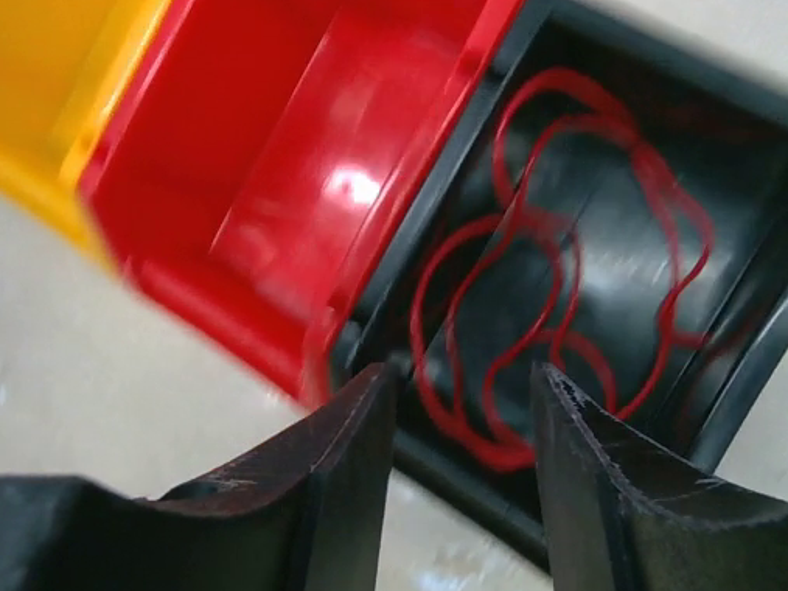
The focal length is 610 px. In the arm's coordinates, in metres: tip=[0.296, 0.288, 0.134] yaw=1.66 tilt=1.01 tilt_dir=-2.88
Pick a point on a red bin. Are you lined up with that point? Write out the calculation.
Red bin: at (317, 56)
Spot straight below the gripper: (535, 375)
Gap right in the picture ~ -0.100 m
Gap up in the picture ~ 0.151 m
Picture right, in the arm's axes = (cos(yaw), sin(yaw)) = (cos(1.66), sin(1.66)) = (-0.089, 0.996)
Picture up, in the arm's axes = (-sin(yaw), cos(yaw)) = (-0.996, -0.089)
Move = gap right * picture right + gap up * picture up = -0.100 * (-0.089, 0.996) + 0.151 * (-0.996, -0.089) = (-0.141, -0.113) m
Target = tip + move = (0.296, 0.288) + (-0.141, -0.113) = (0.155, 0.175) m
Distance to move = sqrt((-0.141)**2 + (-0.113)**2) = 0.181 m
Lined up (within 0.02 m)? 0.181 >= 0.02, so no
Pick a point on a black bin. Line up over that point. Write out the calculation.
Black bin: at (787, 178)
Spot straight below the gripper: (535, 375)
Gap right in the picture ~ 0.098 m
Gap up in the picture ~ 0.072 m
Picture right, in the arm's axes = (cos(yaw), sin(yaw)) = (cos(1.66), sin(1.66)) = (-0.089, 0.996)
Picture up, in the arm's axes = (-sin(yaw), cos(yaw)) = (-0.996, -0.089)
Move = gap right * picture right + gap up * picture up = 0.098 * (-0.089, 0.996) + 0.072 * (-0.996, -0.089) = (-0.080, 0.091) m
Target = tip + move = (0.296, 0.288) + (-0.080, 0.091) = (0.216, 0.379) m
Distance to move = sqrt((-0.080)**2 + 0.091**2) = 0.121 m
Lined up already (within 0.02 m)? 0.121 >= 0.02, so no
